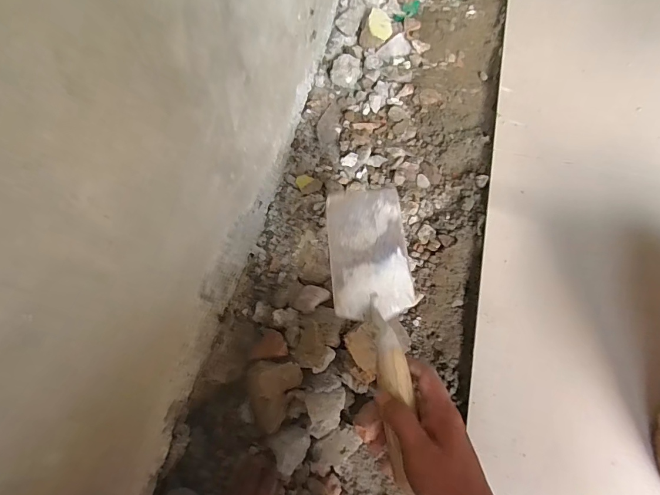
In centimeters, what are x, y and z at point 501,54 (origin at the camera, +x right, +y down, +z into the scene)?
(33.1, -37.3, 73.6)

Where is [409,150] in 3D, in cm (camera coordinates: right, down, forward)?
(14.4, -17.6, 68.7)

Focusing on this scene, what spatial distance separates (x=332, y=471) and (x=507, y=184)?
507 mm

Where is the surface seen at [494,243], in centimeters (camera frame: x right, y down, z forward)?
(25.5, -0.6, 59.0)

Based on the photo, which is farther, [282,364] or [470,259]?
[470,259]

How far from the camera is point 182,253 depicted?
366mm

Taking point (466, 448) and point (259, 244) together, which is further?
point (259, 244)

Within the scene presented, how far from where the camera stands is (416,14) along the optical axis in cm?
80.4

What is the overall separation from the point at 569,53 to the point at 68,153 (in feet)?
2.831

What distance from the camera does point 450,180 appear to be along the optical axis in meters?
0.661

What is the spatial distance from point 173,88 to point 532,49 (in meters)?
0.728

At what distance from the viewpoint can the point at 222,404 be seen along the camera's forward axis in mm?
508

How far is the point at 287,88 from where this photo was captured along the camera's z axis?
1.836 feet

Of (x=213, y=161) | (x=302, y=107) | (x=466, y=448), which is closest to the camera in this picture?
(x=466, y=448)

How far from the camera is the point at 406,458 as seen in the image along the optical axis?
1.055ft

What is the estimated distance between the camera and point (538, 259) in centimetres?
57.6

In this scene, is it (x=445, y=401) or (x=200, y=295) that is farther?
(x=200, y=295)

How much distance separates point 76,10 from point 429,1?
821mm

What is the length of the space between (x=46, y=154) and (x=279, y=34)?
1.232ft

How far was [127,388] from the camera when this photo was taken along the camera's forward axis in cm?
32.1

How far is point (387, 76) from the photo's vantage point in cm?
74.4

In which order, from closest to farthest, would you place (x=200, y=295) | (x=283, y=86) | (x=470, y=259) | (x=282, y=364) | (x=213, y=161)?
(x=213, y=161) < (x=200, y=295) < (x=282, y=364) < (x=283, y=86) < (x=470, y=259)

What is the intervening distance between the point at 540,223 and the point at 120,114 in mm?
593
